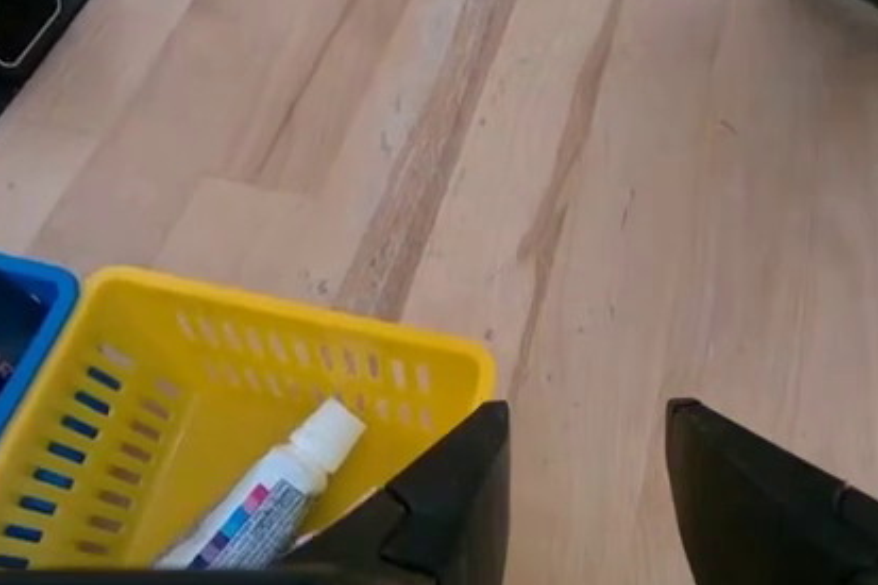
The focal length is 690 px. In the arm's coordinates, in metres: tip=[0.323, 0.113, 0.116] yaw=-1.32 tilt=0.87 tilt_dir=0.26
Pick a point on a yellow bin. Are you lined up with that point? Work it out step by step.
Yellow bin: at (200, 424)
Spot straight below the gripper: (555, 556)
Offset right in the image ~ -0.113 m
Offset up in the image ~ 0.037 m
Image right, in the arm's axes = (cos(yaw), sin(yaw)) = (cos(-1.32), sin(-1.32)) = (0.248, -0.969)
Image up, in the arm's axes = (-sin(yaw), cos(yaw)) = (0.969, 0.248)
Move = offset right * image right + offset up * image up = -0.113 * (0.248, -0.969) + 0.037 * (0.969, 0.248) = (0.008, 0.119) m
New position = tip + move = (0.323, 0.113) + (0.008, 0.119) = (0.331, 0.232) m
Length of the move = sqrt(0.008**2 + 0.119**2) = 0.119 m
Lined up (within 0.02 m)? 0.119 >= 0.02, so no
